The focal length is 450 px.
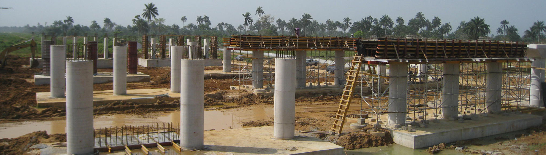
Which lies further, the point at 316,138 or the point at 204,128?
the point at 204,128

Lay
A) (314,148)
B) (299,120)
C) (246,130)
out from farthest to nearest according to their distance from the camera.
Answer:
(299,120) > (246,130) > (314,148)

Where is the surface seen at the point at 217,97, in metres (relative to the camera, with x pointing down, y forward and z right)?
(1.26, 27.95, -3.47)

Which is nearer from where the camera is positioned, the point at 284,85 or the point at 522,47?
the point at 284,85

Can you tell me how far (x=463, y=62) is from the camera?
20453 mm

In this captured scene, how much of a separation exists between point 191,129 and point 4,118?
11.5 metres

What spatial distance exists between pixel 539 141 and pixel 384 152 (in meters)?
7.60

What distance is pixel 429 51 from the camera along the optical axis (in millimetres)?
19625

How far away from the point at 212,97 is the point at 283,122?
40.9 feet

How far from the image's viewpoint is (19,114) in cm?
2112

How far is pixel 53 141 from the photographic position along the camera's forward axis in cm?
1540

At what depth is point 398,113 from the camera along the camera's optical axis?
61.5ft

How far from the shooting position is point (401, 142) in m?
17.8

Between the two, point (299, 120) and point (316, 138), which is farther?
point (299, 120)

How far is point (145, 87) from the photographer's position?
1251 inches

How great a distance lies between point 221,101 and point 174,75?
3294 millimetres

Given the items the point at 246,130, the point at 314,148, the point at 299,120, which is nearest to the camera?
the point at 314,148

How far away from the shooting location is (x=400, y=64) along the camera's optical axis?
18.4m

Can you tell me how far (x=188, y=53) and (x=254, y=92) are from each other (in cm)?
1404

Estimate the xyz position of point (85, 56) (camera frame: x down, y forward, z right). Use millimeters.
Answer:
(-718, 15008, -6309)

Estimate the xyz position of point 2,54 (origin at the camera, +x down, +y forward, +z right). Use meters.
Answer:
(-1.82, 36.06, -21.79)

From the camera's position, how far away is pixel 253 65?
28859 millimetres

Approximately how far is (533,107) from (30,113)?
2649cm
